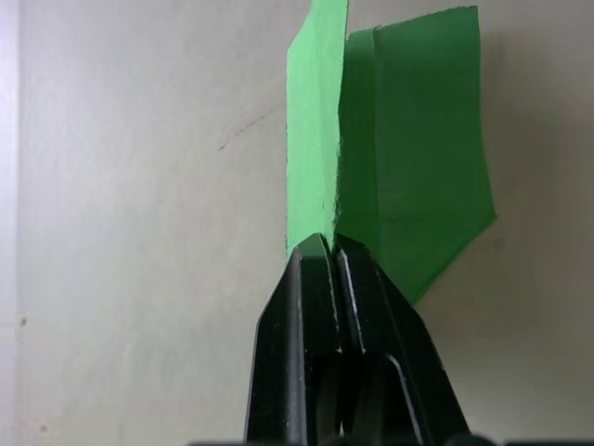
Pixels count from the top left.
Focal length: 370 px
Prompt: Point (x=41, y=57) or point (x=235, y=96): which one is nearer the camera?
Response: Point (x=235, y=96).

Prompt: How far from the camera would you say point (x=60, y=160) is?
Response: 21.0 cm.

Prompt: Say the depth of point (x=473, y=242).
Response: 11.5 cm.

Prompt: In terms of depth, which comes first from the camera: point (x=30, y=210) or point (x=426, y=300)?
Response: Point (x=426, y=300).

